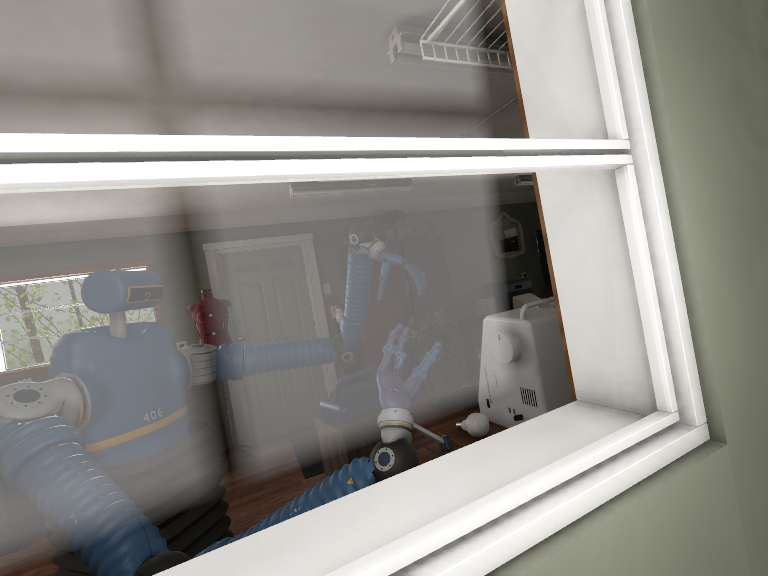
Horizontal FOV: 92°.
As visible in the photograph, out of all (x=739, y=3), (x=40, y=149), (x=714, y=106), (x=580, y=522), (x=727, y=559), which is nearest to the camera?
(x=40, y=149)

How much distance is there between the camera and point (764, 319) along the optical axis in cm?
32.6

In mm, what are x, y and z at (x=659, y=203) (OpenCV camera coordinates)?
(217, -67, 293)

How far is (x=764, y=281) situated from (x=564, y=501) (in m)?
0.28

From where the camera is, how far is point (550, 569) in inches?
8.21

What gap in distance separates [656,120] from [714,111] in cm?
7.1

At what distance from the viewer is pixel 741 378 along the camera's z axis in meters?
0.30

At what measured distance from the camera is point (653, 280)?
0.981 feet

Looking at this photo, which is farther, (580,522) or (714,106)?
(714,106)

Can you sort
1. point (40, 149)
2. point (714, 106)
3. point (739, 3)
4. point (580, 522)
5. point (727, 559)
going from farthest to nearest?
point (739, 3), point (714, 106), point (727, 559), point (580, 522), point (40, 149)

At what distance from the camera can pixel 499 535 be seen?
0.696ft

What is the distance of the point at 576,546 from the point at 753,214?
0.33 metres

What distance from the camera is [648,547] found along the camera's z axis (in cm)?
24.3

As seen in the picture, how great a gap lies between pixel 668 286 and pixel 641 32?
203 millimetres

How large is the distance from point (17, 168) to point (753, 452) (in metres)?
0.50

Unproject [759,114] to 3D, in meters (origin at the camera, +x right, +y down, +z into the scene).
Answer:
(0.355, -0.164, 0.352)

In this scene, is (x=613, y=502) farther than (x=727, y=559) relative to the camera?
No

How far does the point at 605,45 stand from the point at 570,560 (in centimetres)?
36.8

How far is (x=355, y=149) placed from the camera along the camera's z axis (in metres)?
0.20

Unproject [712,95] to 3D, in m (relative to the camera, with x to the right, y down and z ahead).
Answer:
(0.282, -0.165, 0.320)

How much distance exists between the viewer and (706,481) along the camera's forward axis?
27.4cm

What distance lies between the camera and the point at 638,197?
299 millimetres
